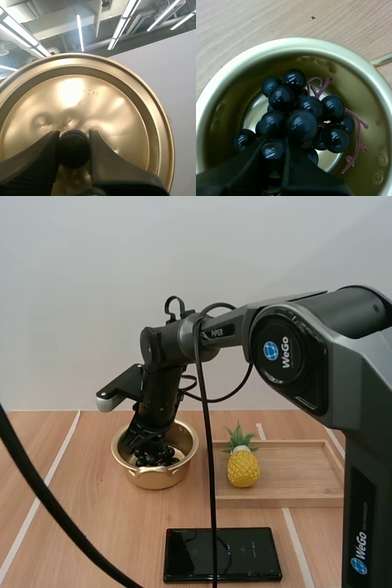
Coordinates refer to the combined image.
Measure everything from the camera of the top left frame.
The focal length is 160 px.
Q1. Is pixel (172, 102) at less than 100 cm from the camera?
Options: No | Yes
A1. Yes

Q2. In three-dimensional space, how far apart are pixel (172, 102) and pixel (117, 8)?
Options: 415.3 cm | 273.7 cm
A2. 415.3 cm

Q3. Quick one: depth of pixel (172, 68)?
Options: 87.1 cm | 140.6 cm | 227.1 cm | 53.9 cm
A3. 53.9 cm

